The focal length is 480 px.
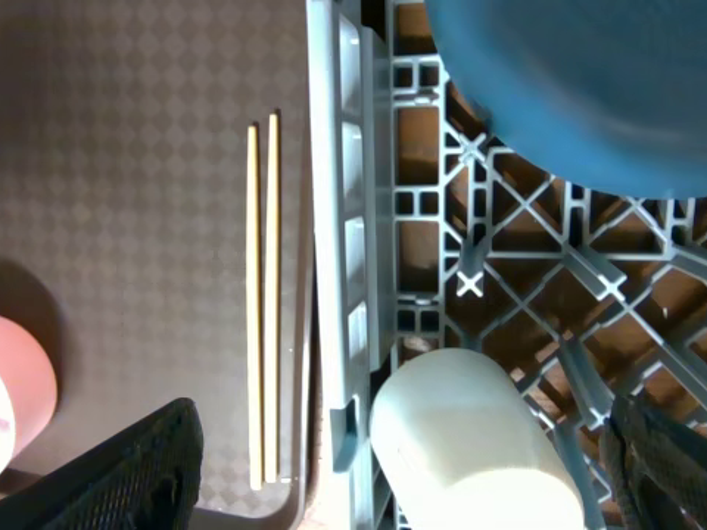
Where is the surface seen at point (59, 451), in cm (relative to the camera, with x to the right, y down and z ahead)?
(-21.9, 13.9, 37.5)

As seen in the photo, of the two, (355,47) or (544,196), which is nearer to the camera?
(355,47)

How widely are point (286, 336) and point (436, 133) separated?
15.5 cm

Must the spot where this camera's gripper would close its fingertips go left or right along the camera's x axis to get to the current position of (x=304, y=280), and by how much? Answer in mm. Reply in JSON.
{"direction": "left", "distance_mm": 38}

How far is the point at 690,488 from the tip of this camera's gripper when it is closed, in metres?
0.050

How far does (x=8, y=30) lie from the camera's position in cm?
31.8

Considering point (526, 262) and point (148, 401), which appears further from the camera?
point (148, 401)

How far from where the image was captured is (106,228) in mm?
328

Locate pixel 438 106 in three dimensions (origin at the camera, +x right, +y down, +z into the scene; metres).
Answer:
(0.045, -0.083, 0.248)

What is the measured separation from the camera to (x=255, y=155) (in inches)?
11.30

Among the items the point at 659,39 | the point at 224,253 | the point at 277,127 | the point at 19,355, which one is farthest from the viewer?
the point at 19,355

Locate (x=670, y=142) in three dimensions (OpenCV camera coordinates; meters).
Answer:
(0.102, -0.040, 0.144)

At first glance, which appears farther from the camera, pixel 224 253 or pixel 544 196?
pixel 224 253

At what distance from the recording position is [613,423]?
90 mm

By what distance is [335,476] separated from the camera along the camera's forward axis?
208mm

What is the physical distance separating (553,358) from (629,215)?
0.087 m

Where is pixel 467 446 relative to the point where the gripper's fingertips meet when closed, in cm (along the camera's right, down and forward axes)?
(3.6, 3.5, 8.4)

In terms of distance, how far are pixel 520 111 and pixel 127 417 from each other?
0.333 metres

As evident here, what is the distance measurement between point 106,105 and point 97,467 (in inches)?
11.70

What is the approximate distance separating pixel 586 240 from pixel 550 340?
6.3cm

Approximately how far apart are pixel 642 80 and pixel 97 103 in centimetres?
30.6

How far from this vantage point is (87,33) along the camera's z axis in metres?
0.305

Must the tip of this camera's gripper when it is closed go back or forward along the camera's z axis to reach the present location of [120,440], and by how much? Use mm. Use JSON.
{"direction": "back", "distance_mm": 18}

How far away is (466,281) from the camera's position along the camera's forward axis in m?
0.215

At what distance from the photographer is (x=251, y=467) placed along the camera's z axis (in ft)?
1.085

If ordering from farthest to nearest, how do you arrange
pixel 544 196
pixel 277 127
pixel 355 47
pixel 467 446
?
pixel 277 127
pixel 544 196
pixel 355 47
pixel 467 446

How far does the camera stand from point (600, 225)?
0.779 ft
